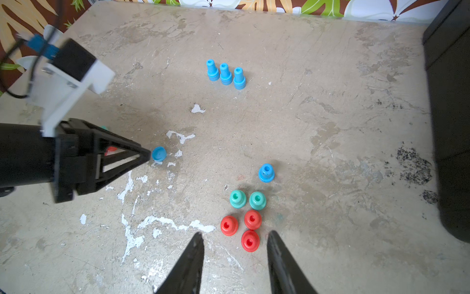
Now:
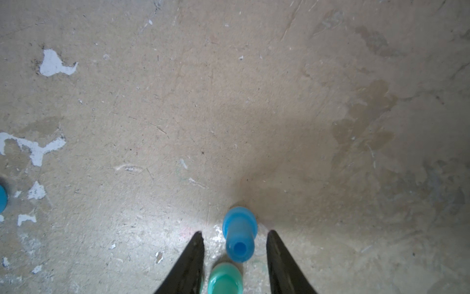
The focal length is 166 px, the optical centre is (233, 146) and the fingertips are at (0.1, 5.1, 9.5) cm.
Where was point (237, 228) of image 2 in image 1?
[265, 177]
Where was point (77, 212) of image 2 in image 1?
[193, 163]
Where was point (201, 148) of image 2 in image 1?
[251, 142]
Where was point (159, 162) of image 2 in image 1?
[232, 146]
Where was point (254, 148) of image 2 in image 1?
[274, 144]
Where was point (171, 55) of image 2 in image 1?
[242, 108]
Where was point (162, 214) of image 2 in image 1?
[230, 168]
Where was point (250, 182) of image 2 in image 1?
[271, 158]
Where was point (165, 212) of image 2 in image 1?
[232, 167]
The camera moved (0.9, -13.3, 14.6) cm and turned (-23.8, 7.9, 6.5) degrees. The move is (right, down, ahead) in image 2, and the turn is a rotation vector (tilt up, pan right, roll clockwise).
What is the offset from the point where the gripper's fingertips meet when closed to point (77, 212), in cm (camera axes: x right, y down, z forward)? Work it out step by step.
Match in image 1: (193, 163)
Lens distortion: small
Without the rotation = (193, 163) rotated by (23.8, -7.9, -6.5) degrees = (164, 98)
Shift in y = 98 - 212 = -114 px
Pixels from centre = 98 - 146 = -48 px
Depth = (focal length * move down - pixels from centre * move ahead) / shift = (166 * (-13.3) - (-48) * 14.6) / (-114) = (-2207.8 - (-700.8)) / (-114) = -1507 / (-114) = 13.2 cm
Right of the camera ≈ -12.5 cm
Down from the camera ≈ 4.9 cm
Offset = (right, down, depth) - fingertips = (-12.5, 4.9, 13.2) - (0.1, 5.1, 9.5) = (-12.6, -0.2, 3.7) cm
Would closing now pinch that exact spot? no
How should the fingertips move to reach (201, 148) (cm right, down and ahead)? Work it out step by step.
Match in image 1: (251, 142)
Lens distortion: small
Without the rotation = (251, 142) rotated by (23.8, -7.9, -6.5) degrees = (224, 67)
Shift in y = 67 - 148 = -81 px
Pixels from centre = 67 - 146 = -79 px
Depth = (focal length * move down - pixels from centre * move ahead) / shift = (166 * (-13.3) - (-79) * 14.6) / (-81) = (-2207.8 - (-1153.4)) / (-81) = -1054.4 / (-81) = 13.0 cm
Right of the camera = (x - centre x) * depth / focal length = (201 - 233) * 13.0 / 166 = -2.5 cm
Down from the camera = (y - centre y) * depth / focal length = (148 - 146) * 13.0 / 166 = 0.2 cm
Offset = (right, down, depth) - fingertips = (-2.5, 0.2, 13.0) - (0.1, 5.1, 9.5) = (-2.6, -4.9, 3.5) cm
Would closing now pinch that exact spot? no
